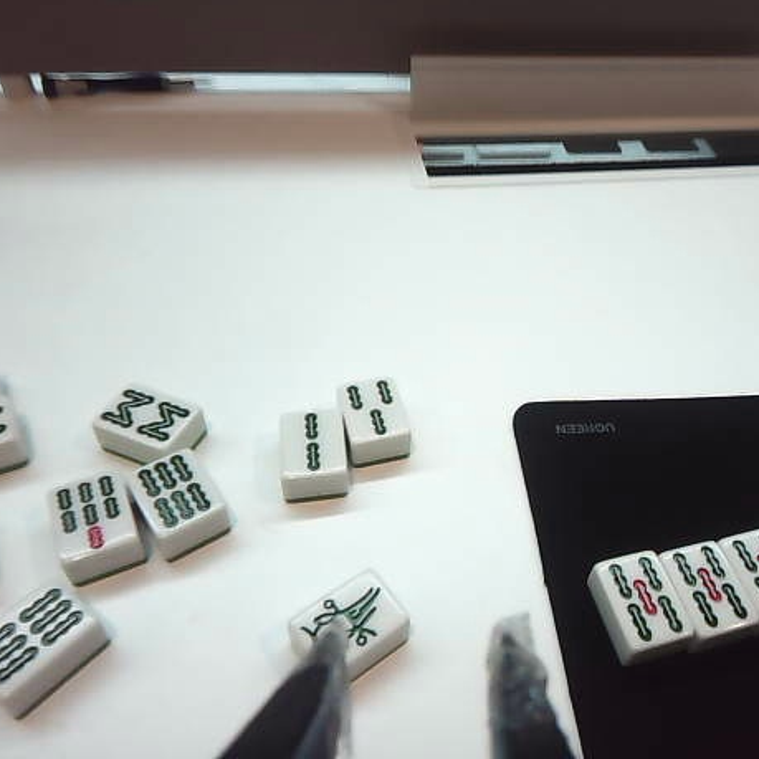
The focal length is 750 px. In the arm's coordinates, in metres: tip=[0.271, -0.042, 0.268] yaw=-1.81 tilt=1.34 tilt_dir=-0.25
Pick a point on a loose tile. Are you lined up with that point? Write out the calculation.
Loose tile: at (353, 619)
Where the gripper would land if it went straight down: below the image
Gap right in the image ≈ -0.037 m
Gap up in the image ≈ 0.124 m
Image right, in the arm's axes = (cos(yaw), sin(yaw)) = (cos(-1.81), sin(-1.81)) = (-0.237, -0.972)
Image up, in the arm's axes = (-sin(yaw), cos(yaw)) = (0.972, -0.237)
Move = gap right × image right + gap up × image up = -0.037 × (-0.237, -0.972) + 0.124 × (0.972, -0.237) = (0.129, 0.007) m
Target = tip + move = (0.271, -0.042) + (0.129, 0.007) = (0.400, -0.035) m
Distance to move = √(0.129² + 0.007²) = 0.129 m
Lined up (within 0.02 m)? 0.129 ≥ 0.02, so no
